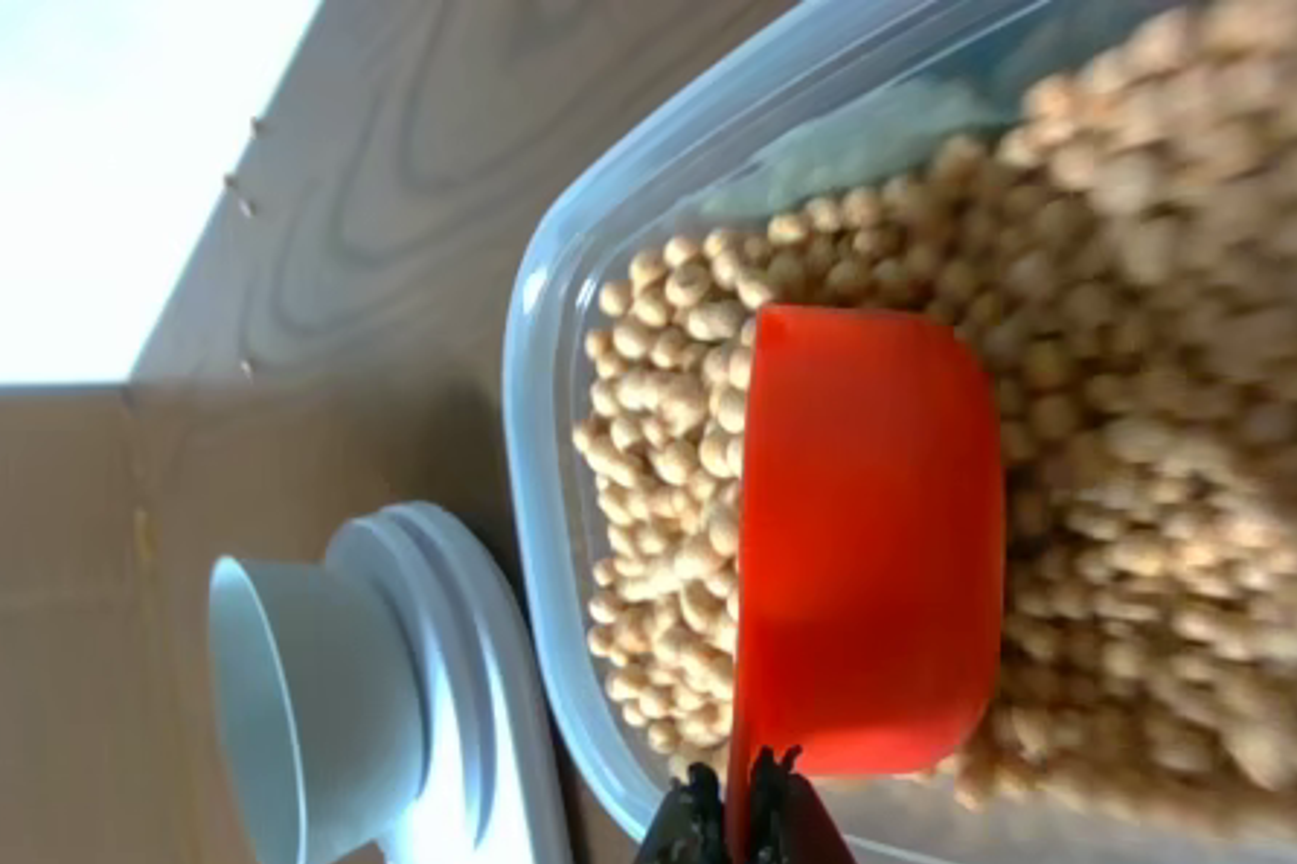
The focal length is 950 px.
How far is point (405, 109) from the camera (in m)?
0.374
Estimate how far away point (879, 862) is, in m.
0.135
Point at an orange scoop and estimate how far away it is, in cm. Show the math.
Location: (873, 481)
Edges: (861, 772), (883, 313)
Size in pixels = √((883 - 861)² + (772 - 313)²) = 460 px
True size ≈ 5.5 cm
Depth = focal length · true size / size in pixels = 950 · 5.5 / 460 = 11.4 cm
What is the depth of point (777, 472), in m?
0.103
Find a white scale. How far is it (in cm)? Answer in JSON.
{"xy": [478, 856], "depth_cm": 34.5}
